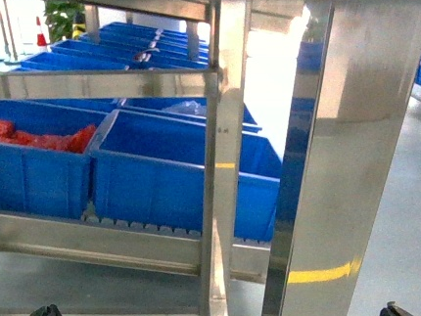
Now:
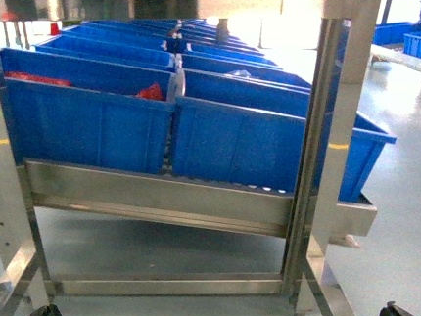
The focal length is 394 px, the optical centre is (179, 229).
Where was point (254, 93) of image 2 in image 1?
[186, 132]
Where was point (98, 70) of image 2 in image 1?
[38, 112]
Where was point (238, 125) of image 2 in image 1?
[151, 174]
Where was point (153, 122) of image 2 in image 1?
[71, 172]
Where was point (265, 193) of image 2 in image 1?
[177, 236]
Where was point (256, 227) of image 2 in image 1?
[172, 266]
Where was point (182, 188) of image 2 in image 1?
[100, 232]
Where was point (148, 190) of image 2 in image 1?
[69, 233]
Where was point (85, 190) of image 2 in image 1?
[11, 233]
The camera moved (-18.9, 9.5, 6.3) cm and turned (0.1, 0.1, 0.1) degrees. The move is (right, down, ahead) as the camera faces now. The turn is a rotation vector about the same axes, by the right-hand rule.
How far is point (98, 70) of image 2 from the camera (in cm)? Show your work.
Same point in image 1: (38, 112)
Lens distortion: small
Without the rotation = (38, 112) rotated by (-0.1, -0.1, -0.1) degrees = (37, 113)
Shift in x = 37 - 98 = -61 px
Pixels from centre = 37 - 179 = -142 px
Depth = (focal length * move right - pixels from centre * move ahead) / shift = (394 * (-18.9) - (-142) * 6.3) / (-61) = (-7446.6 - (-894.6)) / (-61) = -6552 / (-61) = 107.4 cm
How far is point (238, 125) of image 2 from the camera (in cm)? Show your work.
Same point in image 1: (151, 174)
Lens distortion: small
Without the rotation = (151, 174) rotated by (-0.1, -0.1, -0.1) degrees = (150, 175)
Shift in x = 150 - 238 = -88 px
Pixels from centre = 150 - 179 = -29 px
Depth = (focal length * move right - pixels from centre * move ahead) / shift = (394 * (-18.9) - (-29) * 6.3) / (-88) = (-7446.6 - (-182.7)) / (-88) = -7263.9 / (-88) = 82.5 cm
